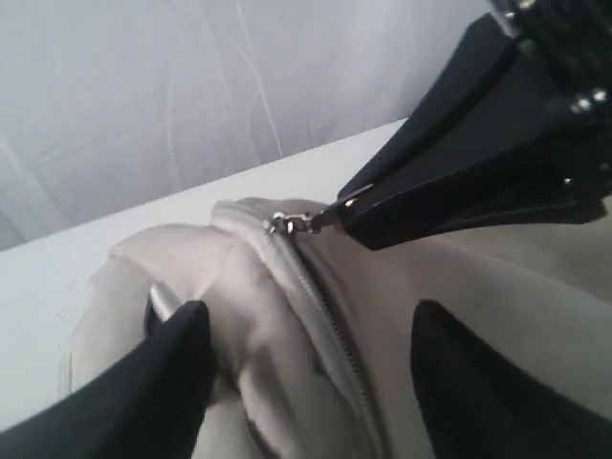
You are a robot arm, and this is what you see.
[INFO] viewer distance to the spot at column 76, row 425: 0.07 metres
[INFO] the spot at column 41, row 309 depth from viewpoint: 0.51 metres
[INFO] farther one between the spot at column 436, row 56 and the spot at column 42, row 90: the spot at column 436, row 56
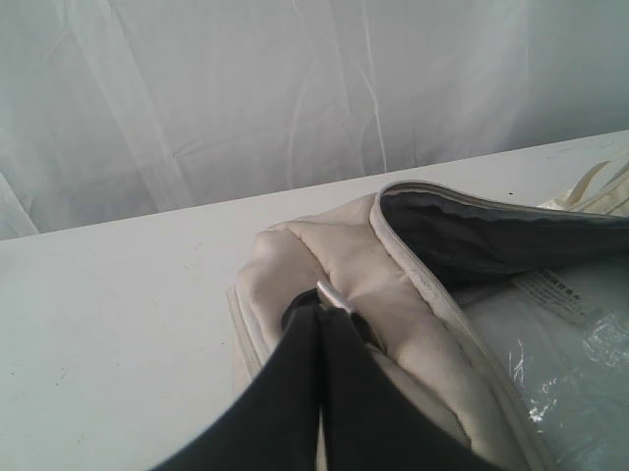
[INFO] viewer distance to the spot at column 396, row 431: 0.07 metres
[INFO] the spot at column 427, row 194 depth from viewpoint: 0.31 metres
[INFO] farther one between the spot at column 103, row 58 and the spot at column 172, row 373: the spot at column 103, row 58
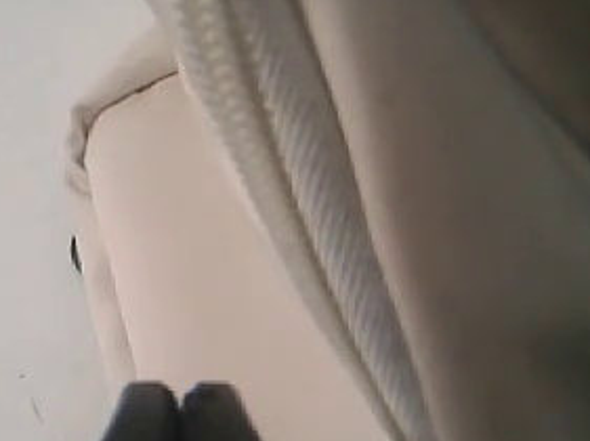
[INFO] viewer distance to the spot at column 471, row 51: 0.11 metres
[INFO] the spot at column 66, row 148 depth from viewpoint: 0.34 metres
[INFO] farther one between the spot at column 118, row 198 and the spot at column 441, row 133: the spot at column 118, row 198
